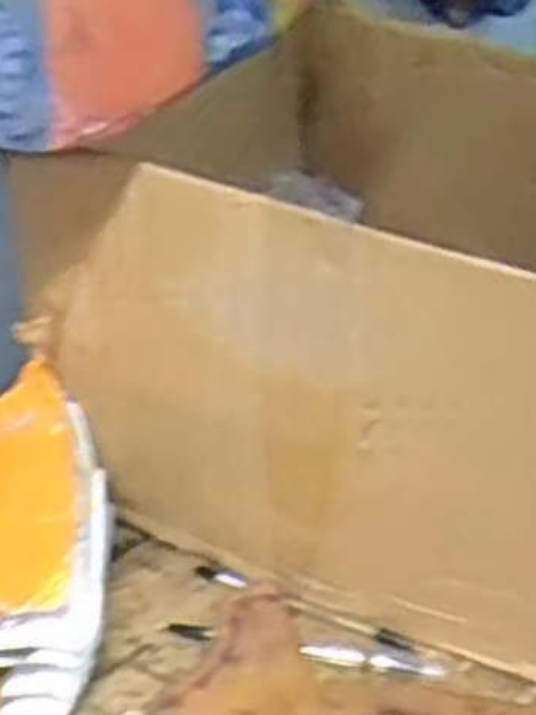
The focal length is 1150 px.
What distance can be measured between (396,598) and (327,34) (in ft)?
1.400

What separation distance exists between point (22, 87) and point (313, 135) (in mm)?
446

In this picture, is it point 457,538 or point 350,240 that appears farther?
point 457,538

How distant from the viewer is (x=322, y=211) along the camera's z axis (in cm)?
53.2

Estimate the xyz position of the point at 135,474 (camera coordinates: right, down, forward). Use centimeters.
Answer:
(-7.6, 6.7, 66.5)

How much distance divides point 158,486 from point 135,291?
122 millimetres

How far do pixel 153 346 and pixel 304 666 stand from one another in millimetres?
186

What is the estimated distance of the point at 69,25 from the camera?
0.502 meters

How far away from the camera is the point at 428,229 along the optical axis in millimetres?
904

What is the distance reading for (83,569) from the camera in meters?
0.577

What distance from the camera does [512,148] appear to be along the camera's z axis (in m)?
0.822

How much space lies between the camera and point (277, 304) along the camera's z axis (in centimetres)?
56.8

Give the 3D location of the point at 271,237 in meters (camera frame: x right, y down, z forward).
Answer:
(0.002, -0.056, 0.550)

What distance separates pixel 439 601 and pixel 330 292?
0.600 ft

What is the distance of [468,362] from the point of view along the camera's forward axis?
20.85 inches

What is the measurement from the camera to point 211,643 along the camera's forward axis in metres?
0.606

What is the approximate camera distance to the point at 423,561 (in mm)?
603

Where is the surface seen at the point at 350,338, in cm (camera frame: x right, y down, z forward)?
(4.0, -0.9, 55.7)

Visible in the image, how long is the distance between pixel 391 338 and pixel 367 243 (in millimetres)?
49
